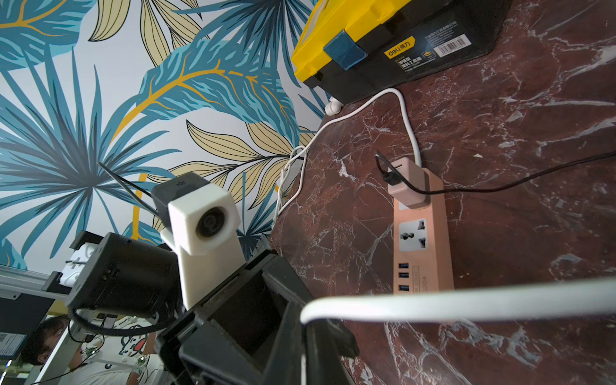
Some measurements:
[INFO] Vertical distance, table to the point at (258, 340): 172 mm
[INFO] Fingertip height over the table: 198 mm
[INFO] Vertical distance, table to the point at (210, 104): 296 mm
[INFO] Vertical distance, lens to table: 260 mm
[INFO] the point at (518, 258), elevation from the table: 0 mm
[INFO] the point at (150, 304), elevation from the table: 249 mm
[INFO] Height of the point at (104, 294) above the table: 281 mm
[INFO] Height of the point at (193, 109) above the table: 327 mm
